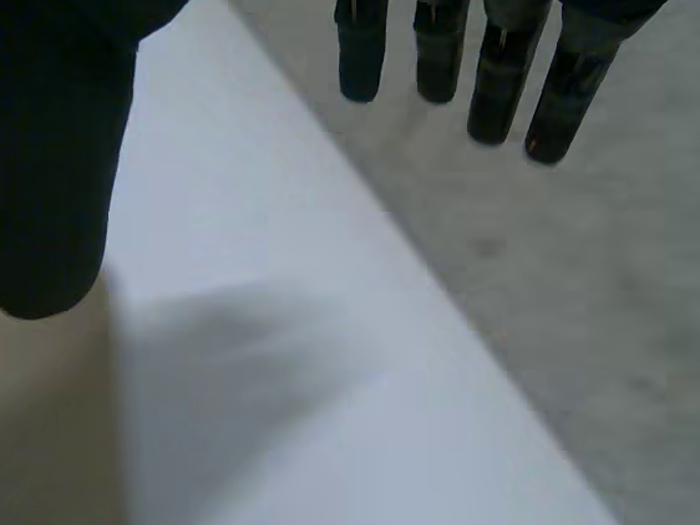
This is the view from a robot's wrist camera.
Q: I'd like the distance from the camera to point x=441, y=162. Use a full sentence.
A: Point x=441, y=162 is at a depth of 0.566 meters.
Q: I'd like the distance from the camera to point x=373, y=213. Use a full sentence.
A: Point x=373, y=213 is at a depth of 0.566 meters.
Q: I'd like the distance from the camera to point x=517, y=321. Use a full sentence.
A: Point x=517, y=321 is at a depth of 0.539 meters.
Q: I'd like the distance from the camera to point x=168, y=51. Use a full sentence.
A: Point x=168, y=51 is at a depth of 0.455 meters.
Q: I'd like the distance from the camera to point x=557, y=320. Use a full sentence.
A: Point x=557, y=320 is at a depth of 0.519 meters.
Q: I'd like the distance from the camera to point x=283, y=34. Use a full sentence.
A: Point x=283, y=34 is at a depth of 0.655 meters.
